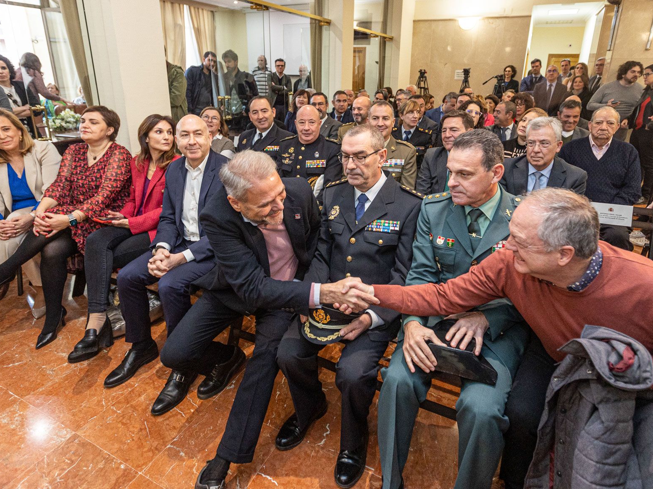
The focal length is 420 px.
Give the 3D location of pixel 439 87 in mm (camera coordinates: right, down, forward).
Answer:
(3342, -4681, 12752)

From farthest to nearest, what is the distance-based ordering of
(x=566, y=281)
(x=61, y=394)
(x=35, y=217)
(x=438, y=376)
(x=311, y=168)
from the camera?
1. (x=311, y=168)
2. (x=35, y=217)
3. (x=61, y=394)
4. (x=438, y=376)
5. (x=566, y=281)

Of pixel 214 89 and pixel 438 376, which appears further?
pixel 214 89

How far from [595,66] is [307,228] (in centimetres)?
815

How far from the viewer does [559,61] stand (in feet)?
49.2

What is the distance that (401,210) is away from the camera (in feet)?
6.61

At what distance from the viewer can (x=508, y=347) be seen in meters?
1.75

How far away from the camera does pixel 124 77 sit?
382 centimetres

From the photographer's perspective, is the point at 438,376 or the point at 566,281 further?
the point at 438,376

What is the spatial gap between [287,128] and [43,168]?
3.60 meters

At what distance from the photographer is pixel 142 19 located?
152 inches

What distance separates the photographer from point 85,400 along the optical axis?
217 cm

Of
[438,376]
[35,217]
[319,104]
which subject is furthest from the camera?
[319,104]

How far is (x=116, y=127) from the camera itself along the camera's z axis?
2.89 metres

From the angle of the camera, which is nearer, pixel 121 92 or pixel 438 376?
pixel 438 376

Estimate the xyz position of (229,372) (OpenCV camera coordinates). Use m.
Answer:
(-0.55, 0.73, 2.34)

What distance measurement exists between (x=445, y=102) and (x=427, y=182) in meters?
4.21

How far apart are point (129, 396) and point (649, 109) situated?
21.4 ft

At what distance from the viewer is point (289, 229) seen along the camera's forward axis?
1971 mm

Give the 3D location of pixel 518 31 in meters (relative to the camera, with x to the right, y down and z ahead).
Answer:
(5.09, -5.69, 11.56)

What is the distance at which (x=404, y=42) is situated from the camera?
11.7 m

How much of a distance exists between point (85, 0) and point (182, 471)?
13.6 ft

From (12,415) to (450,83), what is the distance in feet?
42.9
